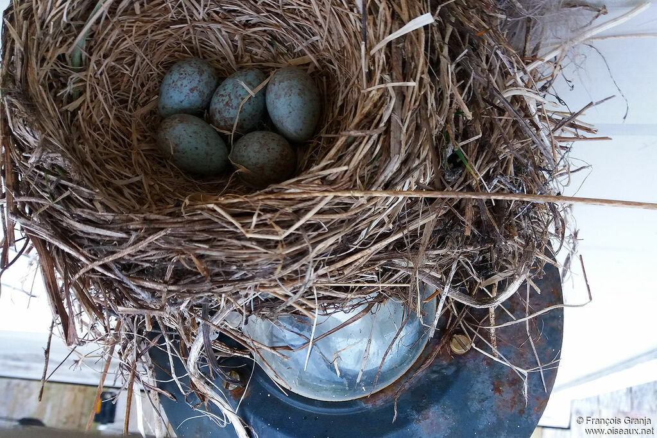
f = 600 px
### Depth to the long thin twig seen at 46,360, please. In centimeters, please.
21.5 cm

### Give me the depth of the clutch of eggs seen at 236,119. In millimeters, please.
247 mm

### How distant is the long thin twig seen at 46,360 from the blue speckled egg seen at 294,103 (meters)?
0.132 m

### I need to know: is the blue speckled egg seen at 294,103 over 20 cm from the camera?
yes

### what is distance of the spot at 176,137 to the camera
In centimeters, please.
24.4 cm

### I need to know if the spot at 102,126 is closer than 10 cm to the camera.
no

